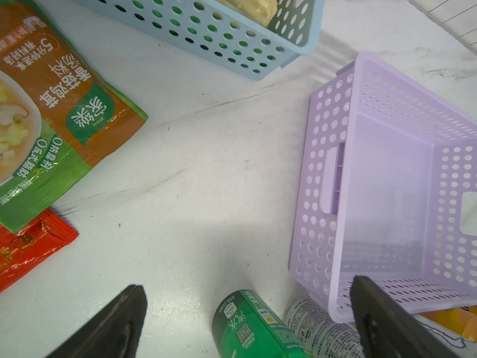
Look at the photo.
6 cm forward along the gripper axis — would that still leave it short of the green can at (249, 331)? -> No.
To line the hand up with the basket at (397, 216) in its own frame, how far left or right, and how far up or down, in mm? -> 279 mm to the right / 135 mm down.
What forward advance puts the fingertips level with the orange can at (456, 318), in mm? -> 103 mm.
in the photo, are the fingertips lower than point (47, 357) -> No.
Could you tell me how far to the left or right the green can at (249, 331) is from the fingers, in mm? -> 11 mm to the right.
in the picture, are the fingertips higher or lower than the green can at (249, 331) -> Higher.
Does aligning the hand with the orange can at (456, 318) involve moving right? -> Yes.
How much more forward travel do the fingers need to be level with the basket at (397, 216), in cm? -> 22.9 cm.
